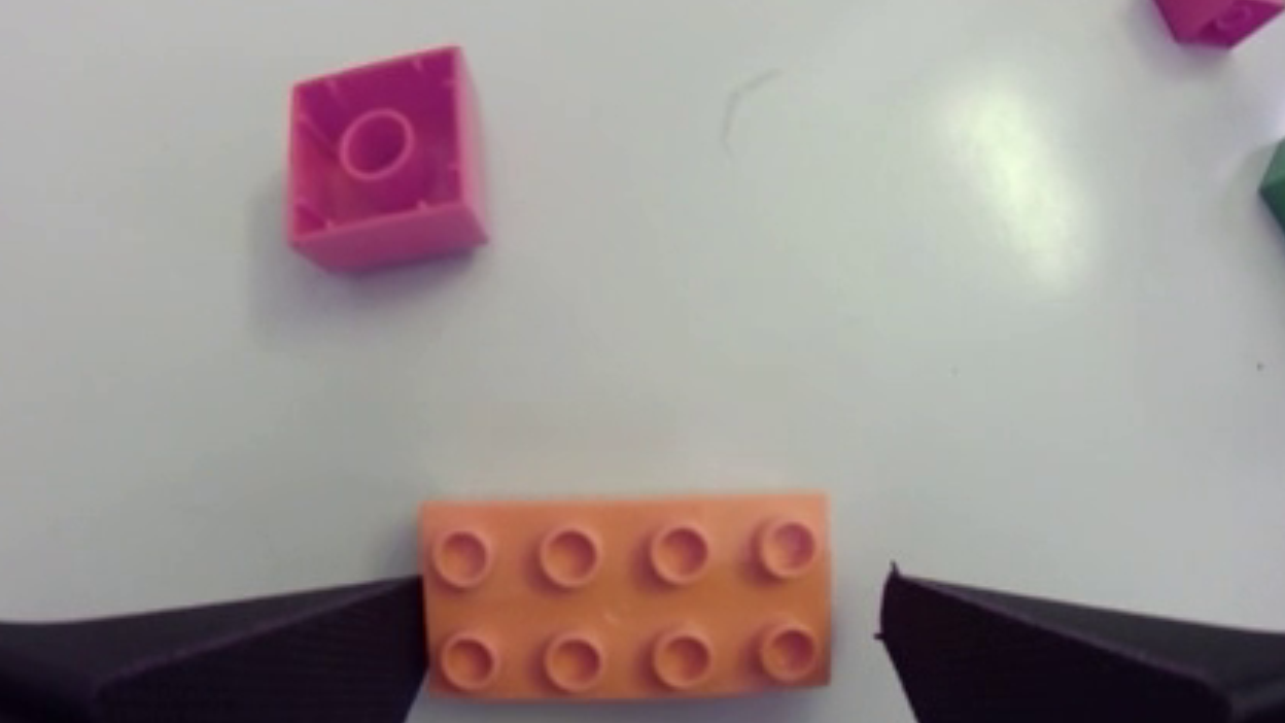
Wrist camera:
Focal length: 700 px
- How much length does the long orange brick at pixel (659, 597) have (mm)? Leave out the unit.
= 63
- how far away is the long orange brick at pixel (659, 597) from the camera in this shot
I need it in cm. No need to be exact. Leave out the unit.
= 10
